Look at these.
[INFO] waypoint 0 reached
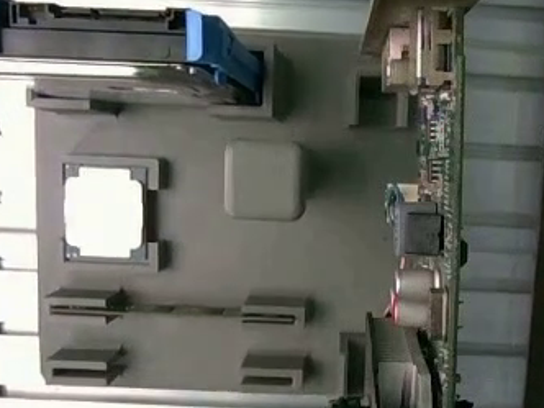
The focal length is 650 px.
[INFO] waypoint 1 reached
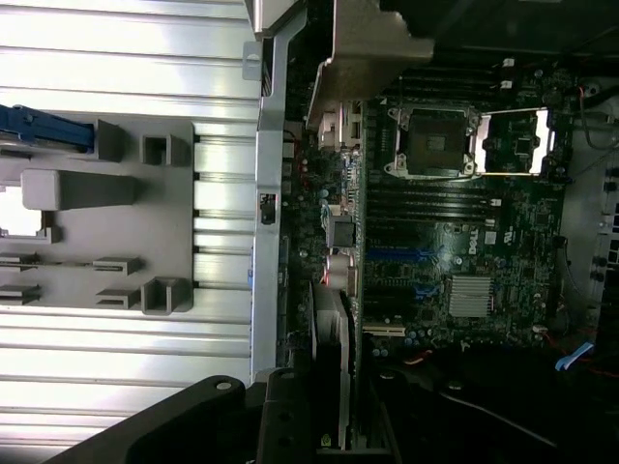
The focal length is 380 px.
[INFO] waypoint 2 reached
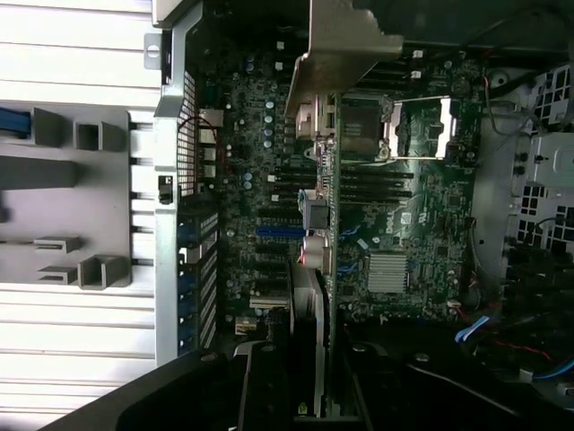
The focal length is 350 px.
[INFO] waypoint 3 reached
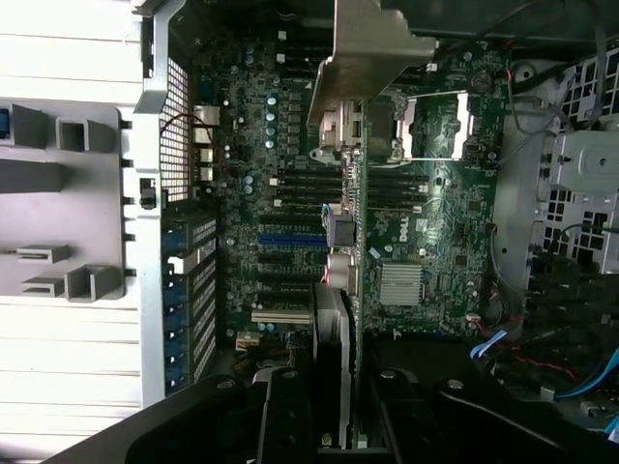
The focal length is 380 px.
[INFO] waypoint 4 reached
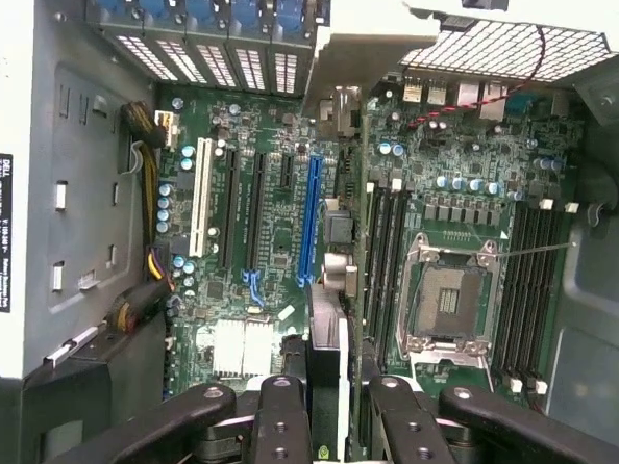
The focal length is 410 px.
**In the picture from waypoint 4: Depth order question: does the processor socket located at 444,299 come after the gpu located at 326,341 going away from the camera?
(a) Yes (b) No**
(a)

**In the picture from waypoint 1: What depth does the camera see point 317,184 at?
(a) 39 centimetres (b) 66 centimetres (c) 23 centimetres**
(a)

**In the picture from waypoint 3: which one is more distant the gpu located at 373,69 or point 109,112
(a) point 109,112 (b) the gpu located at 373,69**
(a)

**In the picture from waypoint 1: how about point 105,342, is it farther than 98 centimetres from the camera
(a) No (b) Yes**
(a)

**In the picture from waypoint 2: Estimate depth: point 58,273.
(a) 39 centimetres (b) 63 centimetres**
(a)

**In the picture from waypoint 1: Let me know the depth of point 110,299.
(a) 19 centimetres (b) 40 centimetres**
(b)

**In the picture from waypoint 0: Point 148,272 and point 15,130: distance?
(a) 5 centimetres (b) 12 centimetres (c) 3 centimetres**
(b)

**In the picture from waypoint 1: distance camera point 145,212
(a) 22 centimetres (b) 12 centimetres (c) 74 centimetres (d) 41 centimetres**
(d)

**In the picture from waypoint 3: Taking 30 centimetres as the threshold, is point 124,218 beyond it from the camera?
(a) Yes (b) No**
(a)

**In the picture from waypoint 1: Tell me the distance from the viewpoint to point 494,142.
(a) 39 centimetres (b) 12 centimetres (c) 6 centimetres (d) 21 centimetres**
(a)

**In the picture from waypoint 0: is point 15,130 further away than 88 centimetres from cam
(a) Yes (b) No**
(b)

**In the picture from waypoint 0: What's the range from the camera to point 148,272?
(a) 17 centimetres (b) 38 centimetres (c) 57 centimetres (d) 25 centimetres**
(b)

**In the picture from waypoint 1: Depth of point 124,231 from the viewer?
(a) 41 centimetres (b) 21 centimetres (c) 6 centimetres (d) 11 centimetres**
(a)

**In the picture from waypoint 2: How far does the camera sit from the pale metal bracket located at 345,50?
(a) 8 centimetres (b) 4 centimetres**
(a)

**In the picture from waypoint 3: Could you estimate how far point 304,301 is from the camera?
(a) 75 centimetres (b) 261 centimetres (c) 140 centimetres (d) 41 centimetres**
(d)

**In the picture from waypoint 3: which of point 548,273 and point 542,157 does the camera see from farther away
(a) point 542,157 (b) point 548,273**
(a)

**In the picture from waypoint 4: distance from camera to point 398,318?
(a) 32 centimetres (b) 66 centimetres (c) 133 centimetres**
(a)

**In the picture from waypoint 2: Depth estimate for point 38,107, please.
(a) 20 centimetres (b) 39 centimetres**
(b)

